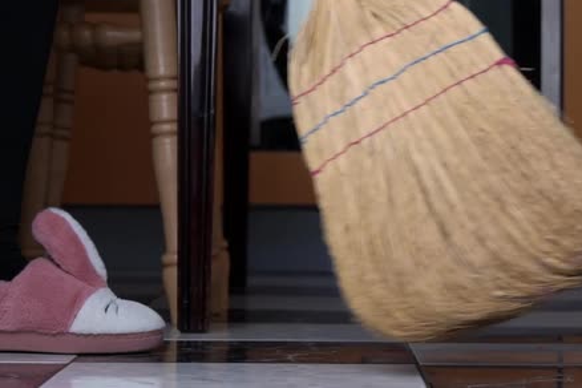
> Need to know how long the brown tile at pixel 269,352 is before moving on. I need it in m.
I'd say 0.35 m.
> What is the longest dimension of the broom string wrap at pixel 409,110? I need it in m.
Maybe 0.21 m.
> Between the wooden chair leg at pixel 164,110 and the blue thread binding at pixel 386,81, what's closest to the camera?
That's the blue thread binding.
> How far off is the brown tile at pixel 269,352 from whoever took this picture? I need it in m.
That's 2.05 m.
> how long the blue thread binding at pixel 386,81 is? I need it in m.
I'd put the blue thread binding at pixel 386,81 at 0.20 m.
